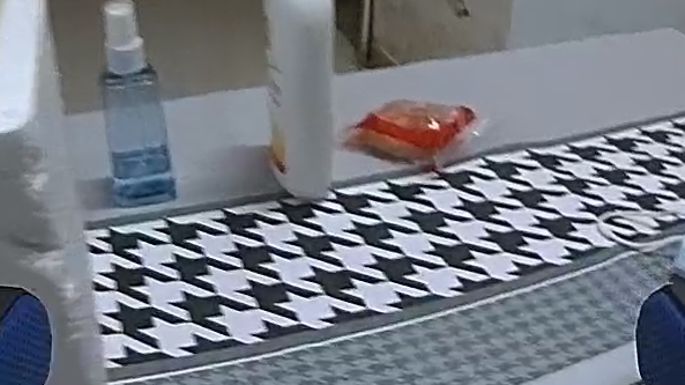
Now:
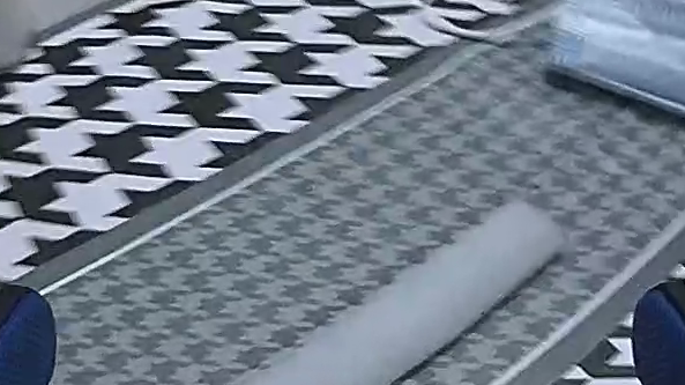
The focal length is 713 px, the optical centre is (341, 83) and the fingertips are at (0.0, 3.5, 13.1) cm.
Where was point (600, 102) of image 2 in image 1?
out of view
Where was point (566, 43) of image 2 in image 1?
out of view
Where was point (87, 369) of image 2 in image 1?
[366, 384]
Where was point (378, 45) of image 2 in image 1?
[568, 240]
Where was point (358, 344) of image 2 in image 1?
out of view
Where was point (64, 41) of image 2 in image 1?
[353, 192]
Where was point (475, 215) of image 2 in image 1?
[614, 345]
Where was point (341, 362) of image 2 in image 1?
out of view
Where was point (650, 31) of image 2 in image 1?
out of view
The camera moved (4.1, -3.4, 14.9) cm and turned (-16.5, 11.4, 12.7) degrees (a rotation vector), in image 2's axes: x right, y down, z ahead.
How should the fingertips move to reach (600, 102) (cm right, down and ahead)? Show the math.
In image 1: out of view, so can't triangulate
Estimated depth ≈ 25.0 cm
Right of the camera ≈ 9.5 cm
Down from the camera ≈ 0.7 cm
From the fingertips = (right, down, depth) - fingertips = (9.5, 0.7, 25.0) - (0.0, 3.5, 13.1) = (9.5, -2.8, 11.9) cm
Between the fingers? no
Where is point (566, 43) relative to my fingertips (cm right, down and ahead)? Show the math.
In image 1: out of view, so can't triangulate
Estimated depth ≈ 25.0 cm
Right of the camera ≈ 8.2 cm
Down from the camera ≈ -1.5 cm
From the fingertips = (right, down, depth) - fingertips = (8.2, -1.5, 25.0) - (0.0, 3.5, 13.1) = (8.2, -5.0, 11.9) cm
Between the fingers? no
